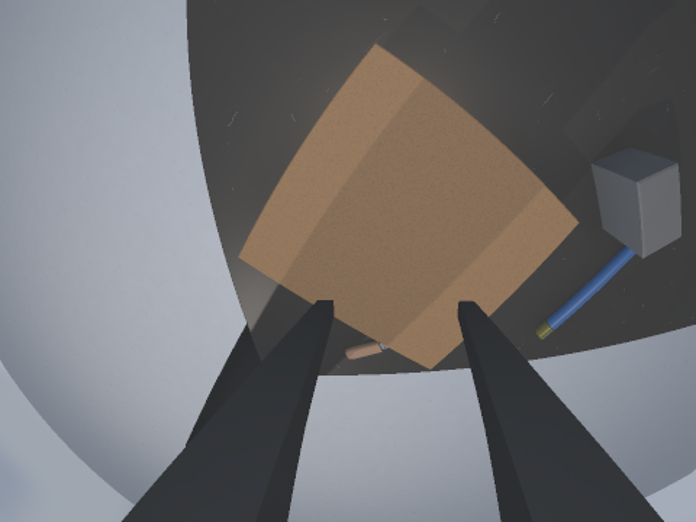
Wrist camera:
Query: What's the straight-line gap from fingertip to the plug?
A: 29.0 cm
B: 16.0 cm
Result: B
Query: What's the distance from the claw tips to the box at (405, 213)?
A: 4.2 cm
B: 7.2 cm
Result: B
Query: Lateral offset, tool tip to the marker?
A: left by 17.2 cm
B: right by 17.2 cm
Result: B
